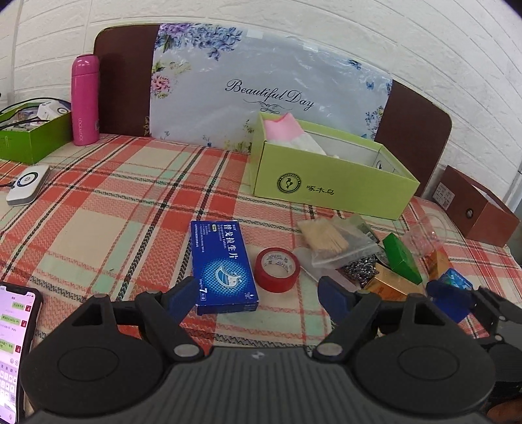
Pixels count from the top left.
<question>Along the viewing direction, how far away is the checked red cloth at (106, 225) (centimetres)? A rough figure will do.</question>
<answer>25 centimetres.</answer>
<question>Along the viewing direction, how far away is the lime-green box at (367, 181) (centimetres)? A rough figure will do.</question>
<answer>34 centimetres.</answer>
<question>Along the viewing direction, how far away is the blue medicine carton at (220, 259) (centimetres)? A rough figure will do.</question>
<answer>23 centimetres.</answer>
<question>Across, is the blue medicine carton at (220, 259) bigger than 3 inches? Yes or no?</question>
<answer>no</answer>
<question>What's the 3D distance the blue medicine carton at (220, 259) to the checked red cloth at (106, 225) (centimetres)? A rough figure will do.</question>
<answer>Around 15 centimetres, point to point.</answer>
